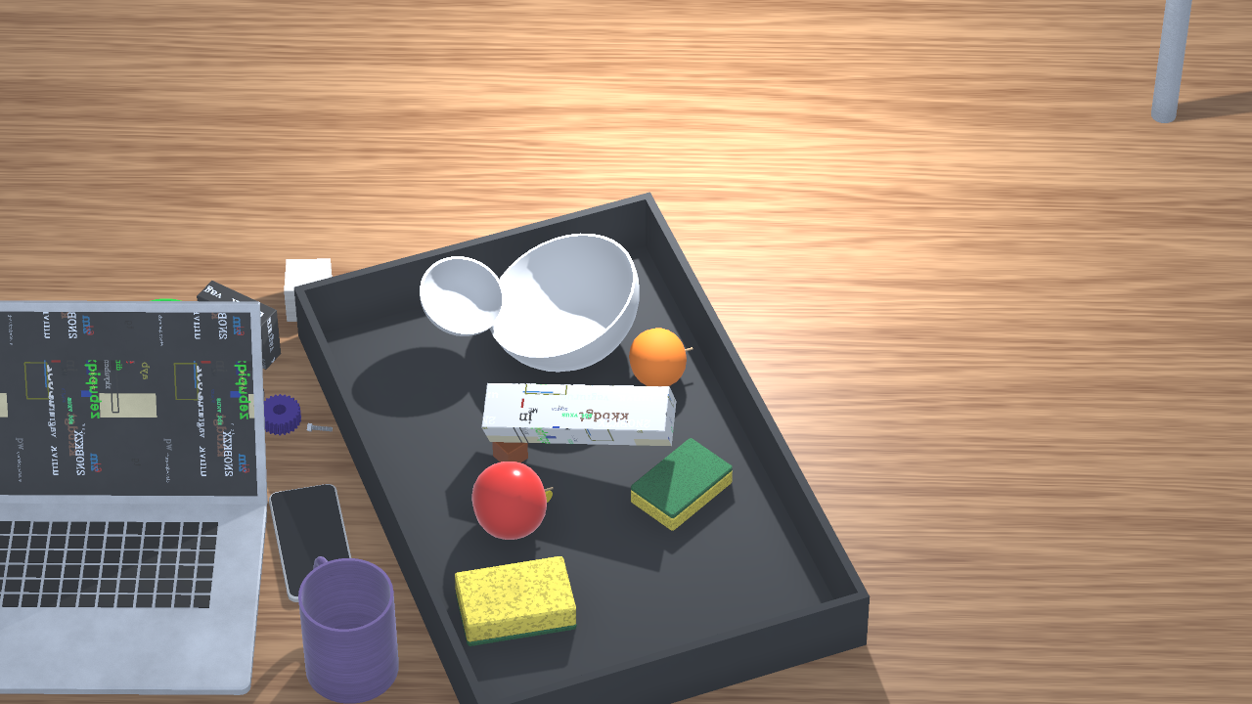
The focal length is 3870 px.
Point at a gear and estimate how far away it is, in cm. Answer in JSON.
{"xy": [282, 415], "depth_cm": 401.0}
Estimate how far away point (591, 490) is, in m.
3.956
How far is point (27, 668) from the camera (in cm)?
378.9
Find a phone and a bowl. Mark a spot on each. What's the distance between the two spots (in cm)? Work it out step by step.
Phone: at (307, 531), depth ~ 391.3 cm
Bowl: at (567, 302), depth ~ 411.5 cm
Difference across the image ~ 35.0 cm
Depth difference = 411.5 - 391.3 = 20.2 cm
Distance = sqrt(difference across the image**2 + depth difference**2) = sqrt(35.0**2 + 20.2**2) = 40.4 cm
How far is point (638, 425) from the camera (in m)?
3.900
